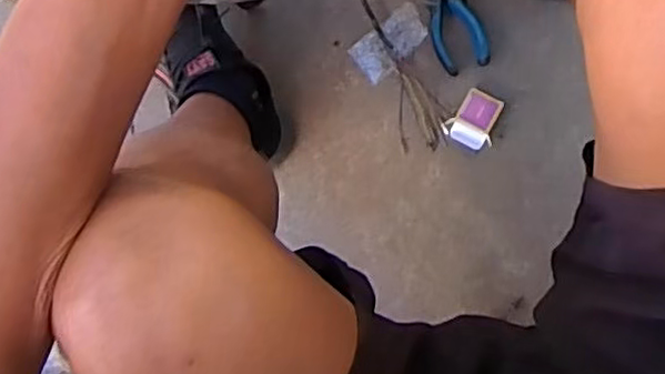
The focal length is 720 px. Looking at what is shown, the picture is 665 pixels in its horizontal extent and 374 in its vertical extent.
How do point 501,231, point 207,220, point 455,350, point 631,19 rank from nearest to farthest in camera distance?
point 631,19 → point 207,220 → point 455,350 → point 501,231

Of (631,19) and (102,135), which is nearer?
(631,19)

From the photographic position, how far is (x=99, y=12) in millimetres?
293

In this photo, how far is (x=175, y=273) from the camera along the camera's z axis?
0.30 metres

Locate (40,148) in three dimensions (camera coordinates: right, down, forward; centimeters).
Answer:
(-12.0, -1.6, 29.8)

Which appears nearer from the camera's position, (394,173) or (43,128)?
(43,128)

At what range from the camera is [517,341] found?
1.659 feet

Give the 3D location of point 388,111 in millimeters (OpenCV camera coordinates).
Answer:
(60, -82, 767)

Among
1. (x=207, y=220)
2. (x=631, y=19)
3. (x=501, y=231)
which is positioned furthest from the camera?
(x=501, y=231)

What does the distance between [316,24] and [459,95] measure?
0.567ft

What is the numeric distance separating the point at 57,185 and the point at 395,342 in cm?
21.1

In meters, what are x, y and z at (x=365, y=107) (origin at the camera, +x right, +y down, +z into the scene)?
(0.036, -0.087, 0.772)

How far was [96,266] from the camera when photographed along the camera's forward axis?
30.2cm

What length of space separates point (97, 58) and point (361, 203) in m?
0.50

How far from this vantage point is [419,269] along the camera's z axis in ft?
2.48

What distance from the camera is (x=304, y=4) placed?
0.77 meters

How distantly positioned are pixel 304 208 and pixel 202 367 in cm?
49.4

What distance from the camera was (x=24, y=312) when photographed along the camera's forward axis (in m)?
0.30

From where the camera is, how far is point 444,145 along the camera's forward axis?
756 millimetres

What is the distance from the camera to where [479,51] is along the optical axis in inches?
29.08

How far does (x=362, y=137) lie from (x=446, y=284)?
7.08 inches

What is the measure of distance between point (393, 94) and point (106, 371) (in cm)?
53.3

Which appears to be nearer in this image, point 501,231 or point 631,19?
point 631,19
